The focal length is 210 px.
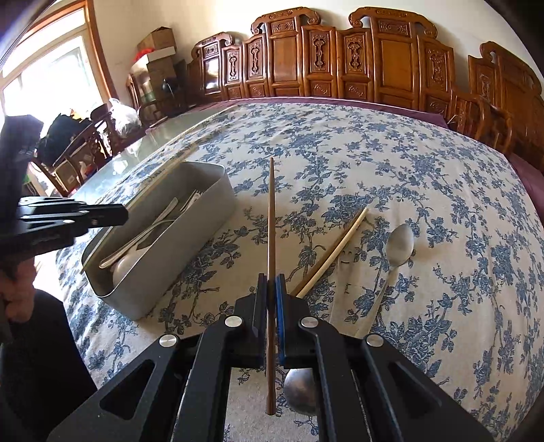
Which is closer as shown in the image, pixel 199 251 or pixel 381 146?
pixel 199 251

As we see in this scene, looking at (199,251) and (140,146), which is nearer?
(199,251)

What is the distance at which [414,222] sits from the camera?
20.4 centimetres

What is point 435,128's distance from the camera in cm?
38.9

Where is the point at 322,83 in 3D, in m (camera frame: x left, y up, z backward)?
(-0.316, 0.891, -1.023)

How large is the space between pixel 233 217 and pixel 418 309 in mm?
229

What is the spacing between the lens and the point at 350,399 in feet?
0.13

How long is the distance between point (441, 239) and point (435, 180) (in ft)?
0.41

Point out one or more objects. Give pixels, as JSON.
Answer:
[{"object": "brown chopstick", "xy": [271, 218]}]

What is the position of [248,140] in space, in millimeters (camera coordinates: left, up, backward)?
(48, 193, -426)

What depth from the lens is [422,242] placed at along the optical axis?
0.18m

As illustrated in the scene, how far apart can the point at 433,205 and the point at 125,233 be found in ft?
1.39

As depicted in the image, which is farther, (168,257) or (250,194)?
(250,194)

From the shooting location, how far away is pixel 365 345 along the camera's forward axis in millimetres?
63

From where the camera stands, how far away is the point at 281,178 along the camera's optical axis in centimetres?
30.2

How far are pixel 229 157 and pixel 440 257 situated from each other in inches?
14.87

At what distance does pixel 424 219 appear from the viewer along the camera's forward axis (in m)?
0.20

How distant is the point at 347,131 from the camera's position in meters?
0.39
